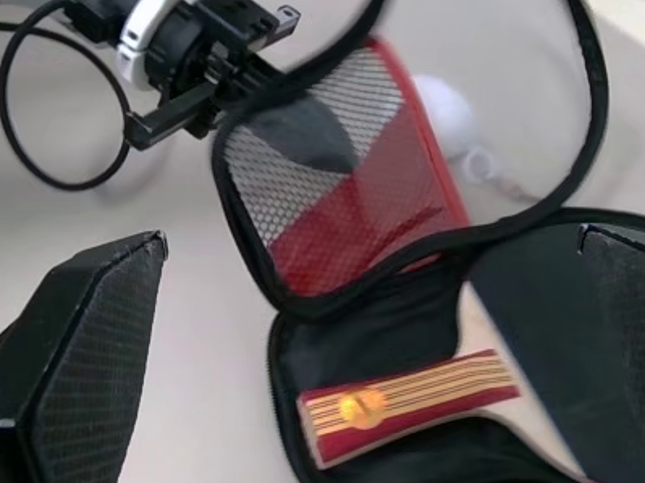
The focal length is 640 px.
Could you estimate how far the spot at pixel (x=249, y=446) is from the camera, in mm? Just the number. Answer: 291
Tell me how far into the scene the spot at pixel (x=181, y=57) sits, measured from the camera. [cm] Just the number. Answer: 28.6
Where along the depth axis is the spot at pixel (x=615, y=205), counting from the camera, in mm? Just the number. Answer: 392
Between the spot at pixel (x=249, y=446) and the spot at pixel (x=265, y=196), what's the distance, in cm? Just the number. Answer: 11.3
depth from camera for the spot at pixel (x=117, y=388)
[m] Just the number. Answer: 0.082
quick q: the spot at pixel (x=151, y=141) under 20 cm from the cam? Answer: nope
